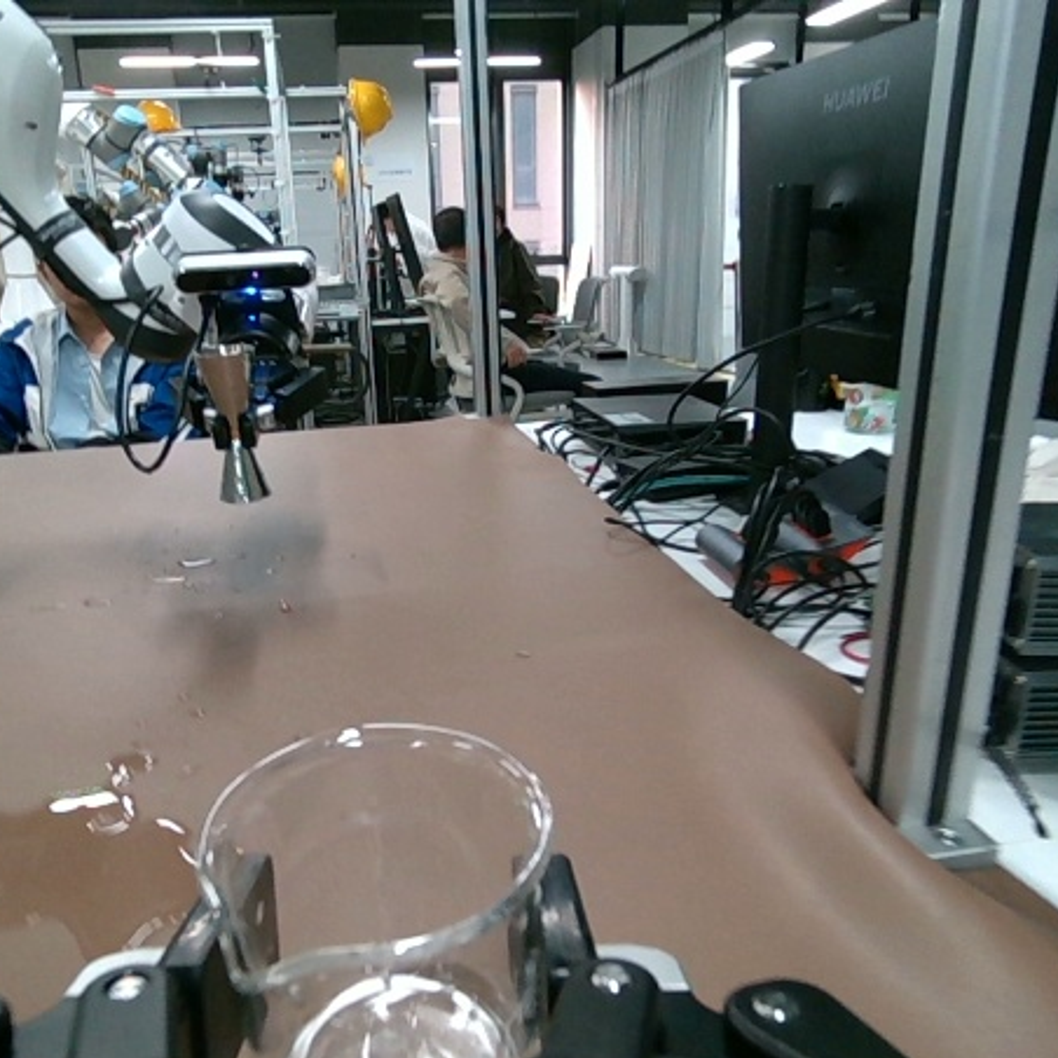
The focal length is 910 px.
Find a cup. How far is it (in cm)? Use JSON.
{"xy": [392, 970], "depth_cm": 13.6}
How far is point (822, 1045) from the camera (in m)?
0.100
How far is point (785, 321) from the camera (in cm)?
90.5
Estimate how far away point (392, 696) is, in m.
0.593
